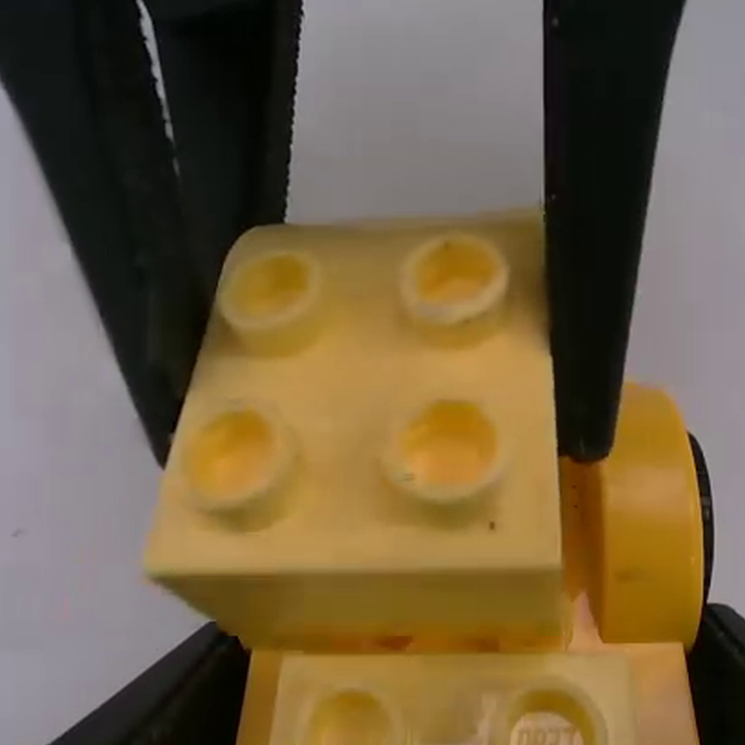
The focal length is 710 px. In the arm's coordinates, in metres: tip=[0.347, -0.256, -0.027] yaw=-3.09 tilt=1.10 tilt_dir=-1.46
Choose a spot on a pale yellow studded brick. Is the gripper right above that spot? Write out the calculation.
Pale yellow studded brick: pixel (449, 740)
Where the gripper would land: (468, 653)
Error right in the image ≈ 0.001 m
Error up in the image ≈ -0.016 m
Image right, in the arm's axes = (cos(yaw), sin(yaw)) = (cos(-3.09), sin(-3.09)) = (-0.999, -0.052)
Image up, in the arm's axes = (-sin(yaw), cos(yaw)) = (0.052, -0.999)
Move = error right · image right + error up · image up = 0.001 · (-0.999, -0.052) + (-0.016) · (0.052, -0.999) = (-0.002, 0.016) m
New position = tip + move = (0.347, -0.256) + (-0.002, 0.016) = (0.345, -0.240) m
Length of the move = √((-0.002)² + 0.016²) = 0.016 m
Lined up (within 0.02 m)? 0.016 < 0.02, so yes
